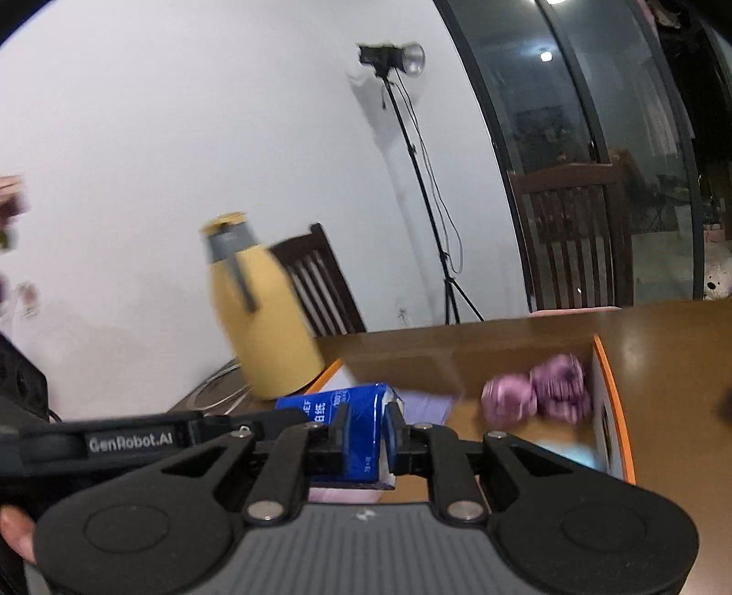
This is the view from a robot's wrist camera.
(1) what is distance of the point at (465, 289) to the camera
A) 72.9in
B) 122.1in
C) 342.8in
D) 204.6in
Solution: A
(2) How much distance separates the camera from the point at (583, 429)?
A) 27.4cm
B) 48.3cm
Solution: A
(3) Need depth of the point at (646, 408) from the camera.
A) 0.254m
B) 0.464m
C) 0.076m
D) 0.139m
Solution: A
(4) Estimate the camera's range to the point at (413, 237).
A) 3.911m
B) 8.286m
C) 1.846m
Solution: C
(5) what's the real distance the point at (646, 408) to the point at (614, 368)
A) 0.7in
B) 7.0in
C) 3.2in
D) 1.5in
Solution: C
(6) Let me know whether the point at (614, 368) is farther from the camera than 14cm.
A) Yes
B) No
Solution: A
